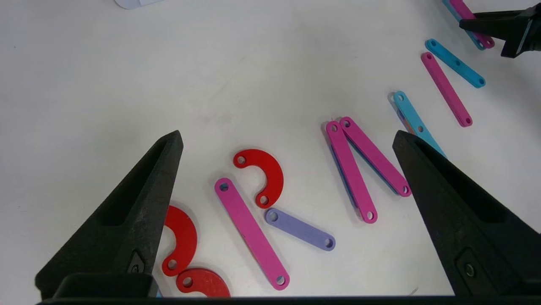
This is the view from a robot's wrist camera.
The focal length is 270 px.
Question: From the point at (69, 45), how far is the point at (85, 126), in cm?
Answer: Around 9.4cm.

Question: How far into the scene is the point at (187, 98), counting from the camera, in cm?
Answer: Roughly 30.8cm from the viewpoint.

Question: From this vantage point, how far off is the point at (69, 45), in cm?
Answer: About 29.0cm from the camera.

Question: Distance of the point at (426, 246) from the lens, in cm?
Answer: Close to 33.9cm.

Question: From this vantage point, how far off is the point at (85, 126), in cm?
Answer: That's 27.5cm.

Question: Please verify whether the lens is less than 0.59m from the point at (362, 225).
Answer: Yes

